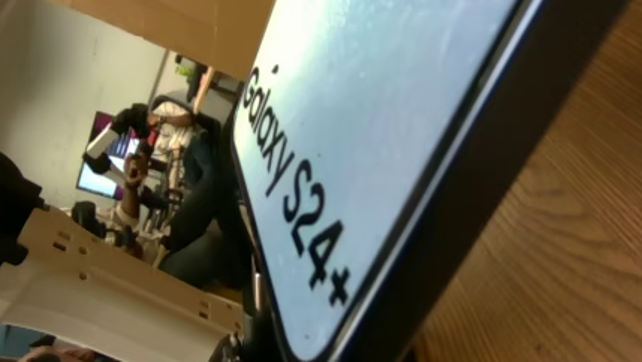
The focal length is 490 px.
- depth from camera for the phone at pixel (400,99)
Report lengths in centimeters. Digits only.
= 4.7
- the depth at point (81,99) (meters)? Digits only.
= 3.632
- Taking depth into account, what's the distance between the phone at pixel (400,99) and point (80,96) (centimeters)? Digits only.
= 409.3
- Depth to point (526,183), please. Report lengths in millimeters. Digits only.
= 420
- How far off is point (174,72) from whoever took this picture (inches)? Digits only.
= 145.5
